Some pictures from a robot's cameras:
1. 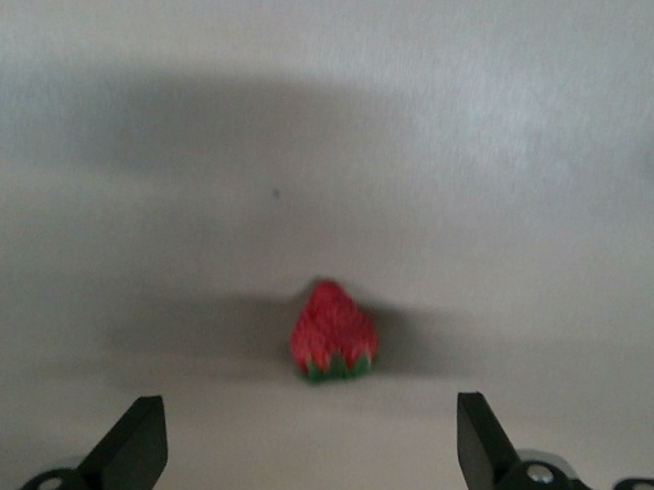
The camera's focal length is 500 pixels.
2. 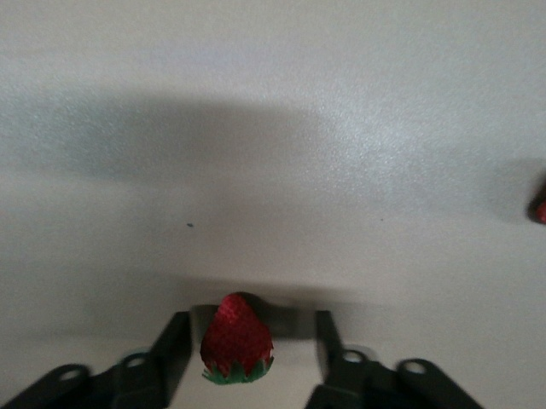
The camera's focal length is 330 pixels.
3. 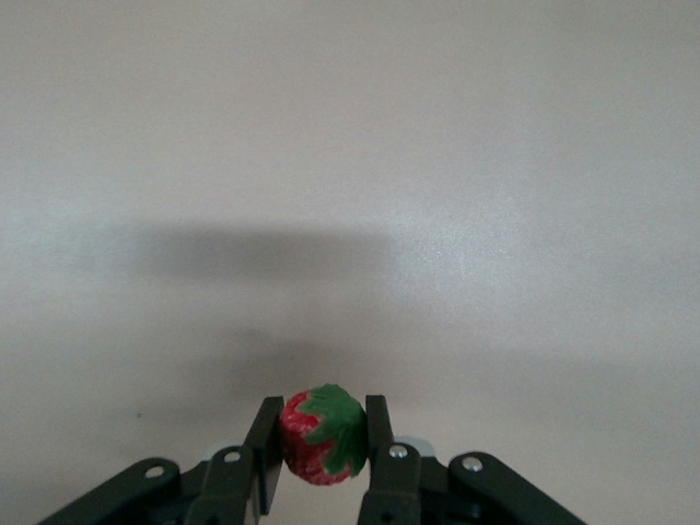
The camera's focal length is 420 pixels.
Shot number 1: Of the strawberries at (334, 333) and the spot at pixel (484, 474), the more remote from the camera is the strawberries at (334, 333).
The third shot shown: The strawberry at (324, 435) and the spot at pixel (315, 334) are 126 millimetres apart.
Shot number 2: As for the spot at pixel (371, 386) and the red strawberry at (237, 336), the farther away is the red strawberry at (237, 336).
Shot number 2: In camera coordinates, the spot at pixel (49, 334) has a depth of 161 millimetres.
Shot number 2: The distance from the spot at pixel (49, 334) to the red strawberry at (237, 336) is 97 millimetres.
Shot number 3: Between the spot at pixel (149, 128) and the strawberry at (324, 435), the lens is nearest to the strawberry at (324, 435).
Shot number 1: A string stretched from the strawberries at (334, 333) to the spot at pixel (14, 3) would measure 161 millimetres.
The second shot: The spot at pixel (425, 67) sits 139 millimetres from the camera.
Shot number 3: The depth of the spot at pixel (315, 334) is 259 millimetres.
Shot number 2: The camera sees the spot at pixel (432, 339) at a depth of 164 millimetres.
